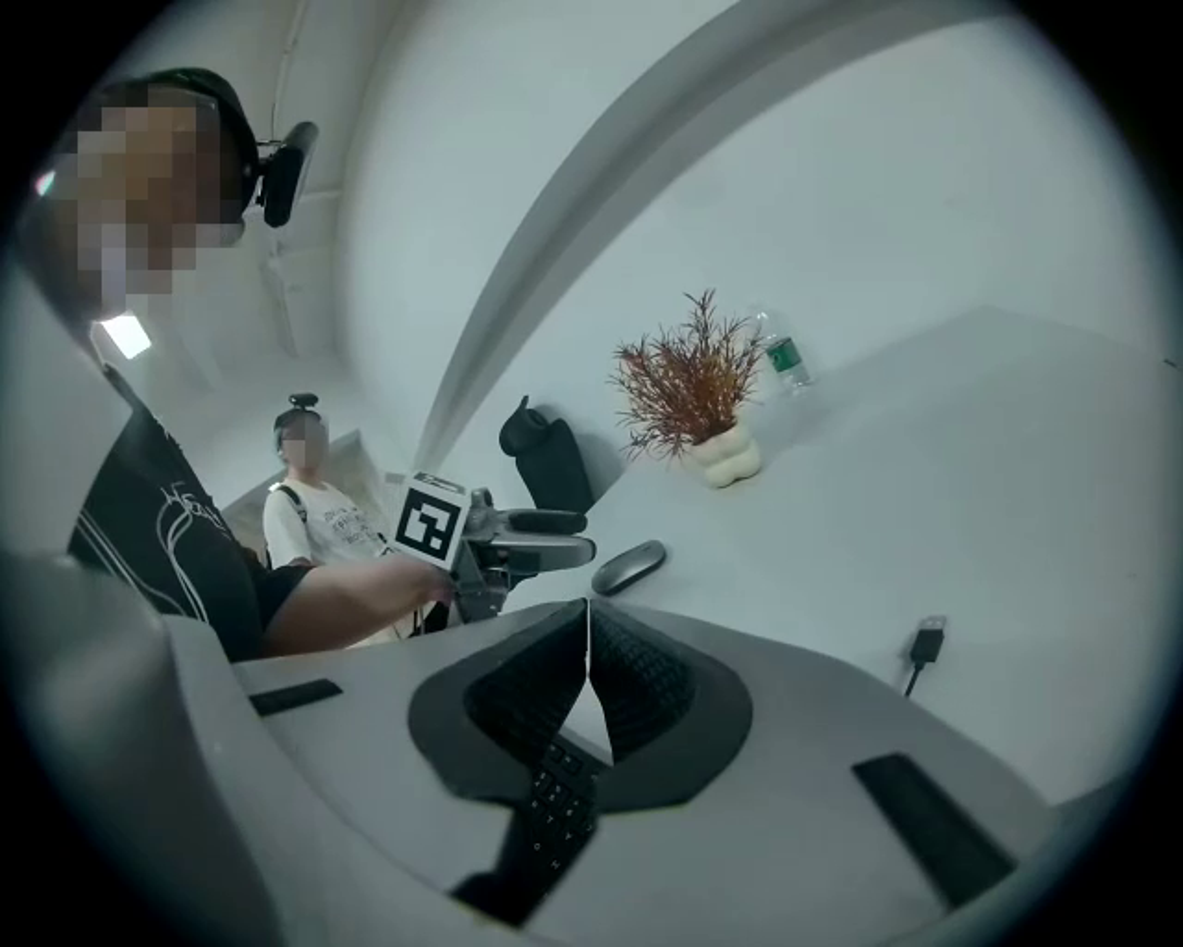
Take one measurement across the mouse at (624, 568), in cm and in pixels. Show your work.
Actual size ≈ 11.1 cm
Endpoints: (591, 589), (664, 545)
Size in the image = √((664 − 591)² + (589 − 545)²) = 85 px
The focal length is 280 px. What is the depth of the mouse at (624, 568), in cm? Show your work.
Distance from the camera = focal length × actual size ÷ size in the image = 280 × 11.1 ÷ 85 = 36.6 cm
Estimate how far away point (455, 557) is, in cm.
22.9
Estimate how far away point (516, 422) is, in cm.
107.8
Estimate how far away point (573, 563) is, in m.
0.262
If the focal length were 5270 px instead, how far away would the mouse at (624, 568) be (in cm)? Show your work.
Distance from the camera = focal length × actual size ÷ size in the image = 5270 × 11.1 ÷ 85 = 688.2 cm
